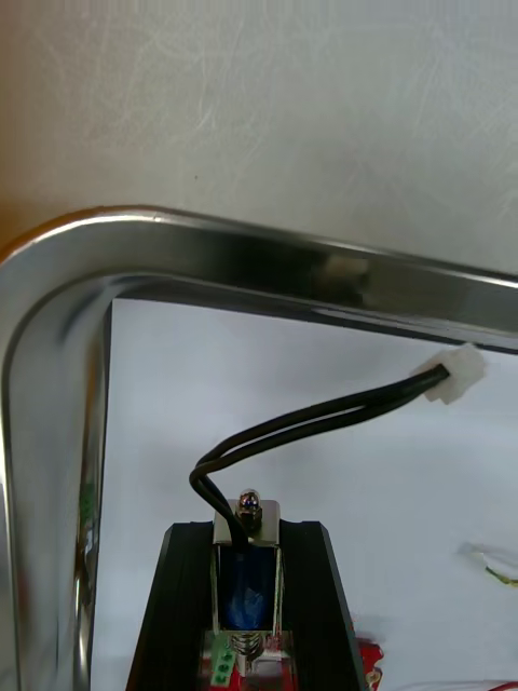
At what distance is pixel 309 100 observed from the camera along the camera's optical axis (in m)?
0.093

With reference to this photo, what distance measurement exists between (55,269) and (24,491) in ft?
0.188

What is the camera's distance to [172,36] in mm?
87

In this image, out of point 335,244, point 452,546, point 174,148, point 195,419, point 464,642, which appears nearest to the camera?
point 335,244

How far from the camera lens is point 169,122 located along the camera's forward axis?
93 mm

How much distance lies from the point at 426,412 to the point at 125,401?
8.7 cm

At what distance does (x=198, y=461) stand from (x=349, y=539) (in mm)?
61

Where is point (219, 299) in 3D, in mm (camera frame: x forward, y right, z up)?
(107, -7, 9)

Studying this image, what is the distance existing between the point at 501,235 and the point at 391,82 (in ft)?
0.155

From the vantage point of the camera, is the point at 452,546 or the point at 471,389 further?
the point at 452,546

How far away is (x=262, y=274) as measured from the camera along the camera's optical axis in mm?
75

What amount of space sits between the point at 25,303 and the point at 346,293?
0.057 metres

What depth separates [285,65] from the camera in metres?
0.090

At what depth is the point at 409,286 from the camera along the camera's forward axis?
77 mm

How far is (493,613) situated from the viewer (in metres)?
0.162

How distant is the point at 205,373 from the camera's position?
11.5 centimetres

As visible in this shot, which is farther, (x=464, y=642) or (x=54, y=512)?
(x=464, y=642)

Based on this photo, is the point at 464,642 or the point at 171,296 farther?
the point at 464,642

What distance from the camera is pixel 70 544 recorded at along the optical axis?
128 millimetres

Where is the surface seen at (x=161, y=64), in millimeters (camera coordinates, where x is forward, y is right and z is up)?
(88, -18, 57)

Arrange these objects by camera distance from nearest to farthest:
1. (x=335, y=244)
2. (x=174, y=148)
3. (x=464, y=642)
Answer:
(x=335, y=244), (x=174, y=148), (x=464, y=642)

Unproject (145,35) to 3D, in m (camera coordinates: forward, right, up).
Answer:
(0.086, -0.021, 0.062)
